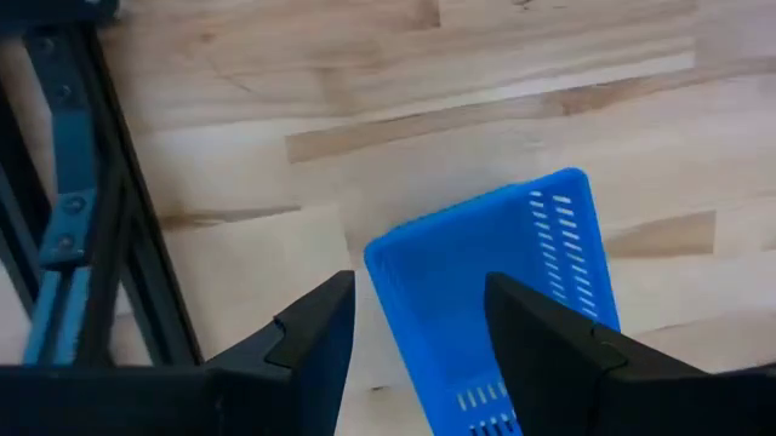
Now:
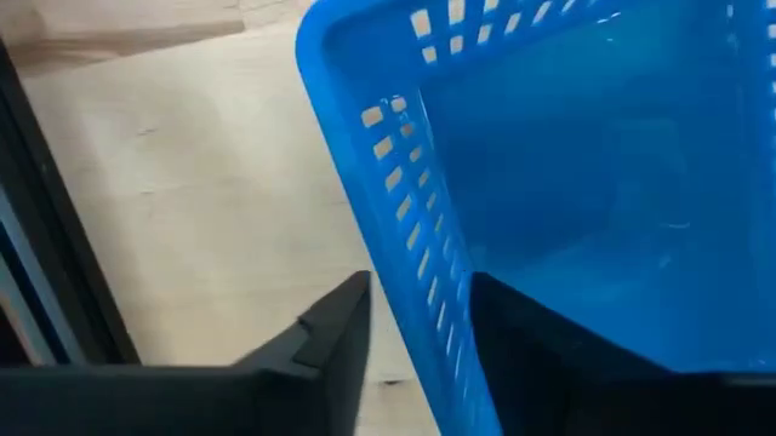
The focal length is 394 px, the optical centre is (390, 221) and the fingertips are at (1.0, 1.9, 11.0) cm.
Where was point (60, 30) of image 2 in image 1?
[193, 209]
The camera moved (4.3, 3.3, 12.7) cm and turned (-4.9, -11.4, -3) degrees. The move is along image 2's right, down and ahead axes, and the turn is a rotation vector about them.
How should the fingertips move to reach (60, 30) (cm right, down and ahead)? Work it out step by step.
In image 1: (193, 209)
Lens distortion: small
Corrected for the turn = (193, 209) rotated by (4.9, 11.4, 3) degrees = (284, 169)
Shift in x = 284 - 60 = 224 px
Pixels from centre = 284 - 390 = -106 px
Depth = (focal length · move right - pixels from centre · move ahead) / shift = (394 · 4.3 - (-106) · 12.7) / 224 = (1694.2 - (-1346.2)) / 224 = 3040.4 / 224 = 13.6 cm
Right of the camera ≈ -11.6 cm
Down from the camera ≈ -6.7 cm
From the fingertips = (right, down, depth) - fingertips = (-11.6, -6.7, 13.6) - (1.0, 1.9, 11.0) = (-12.6, -8.6, 2.6) cm
Between the fingers? no
